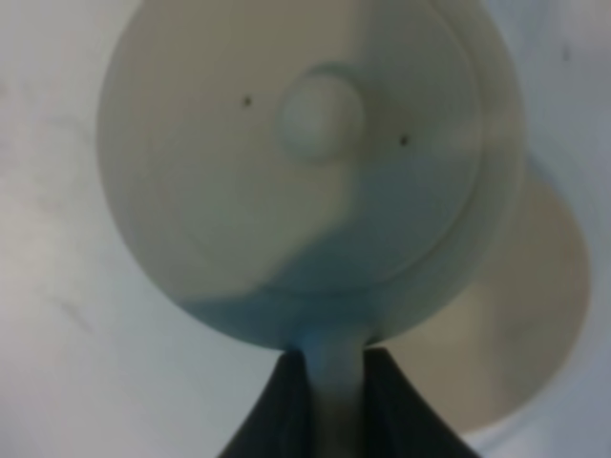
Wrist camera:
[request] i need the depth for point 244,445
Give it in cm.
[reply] approximately 8.3 centimeters
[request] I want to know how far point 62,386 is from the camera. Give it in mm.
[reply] approximately 207 millimeters
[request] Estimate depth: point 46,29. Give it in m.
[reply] approximately 0.177 meters
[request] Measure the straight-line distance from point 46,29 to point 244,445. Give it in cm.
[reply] approximately 14.9 centimeters
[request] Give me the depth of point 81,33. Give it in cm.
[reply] approximately 17.9 centimeters
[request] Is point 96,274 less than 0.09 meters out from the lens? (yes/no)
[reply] no
